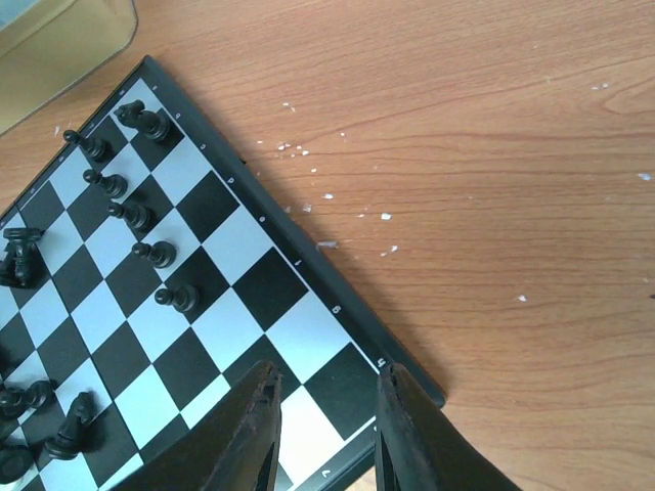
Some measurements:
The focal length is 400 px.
Input: what is the distance from camera to the surface at (64, 451) minus the distance to the surface at (500, 460)
Output: 3.7 cm.
Input: what is the distance from camera to the surface at (315, 132) minus the distance to the surface at (587, 361)
Output: 6.5 cm.
Input: What's the z-distance of the surface at (370, 180) from the camera?
Output: 21.6 cm.
Input: distance camera the surface at (186, 384)
Output: 20.9 cm.
Input: What's the distance to the surface at (29, 393) from the camera position?
Output: 23.0 cm.
